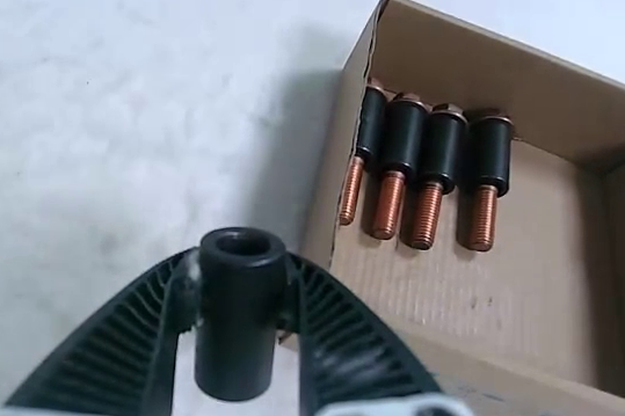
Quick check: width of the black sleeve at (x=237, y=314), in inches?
0.8 in
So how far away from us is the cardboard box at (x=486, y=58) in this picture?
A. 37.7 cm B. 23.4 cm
B
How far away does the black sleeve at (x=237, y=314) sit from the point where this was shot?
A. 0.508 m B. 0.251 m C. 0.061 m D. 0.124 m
D
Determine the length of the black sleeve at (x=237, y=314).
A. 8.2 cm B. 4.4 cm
B
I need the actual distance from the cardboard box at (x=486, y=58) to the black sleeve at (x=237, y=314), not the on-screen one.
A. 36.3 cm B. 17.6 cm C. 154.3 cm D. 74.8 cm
B
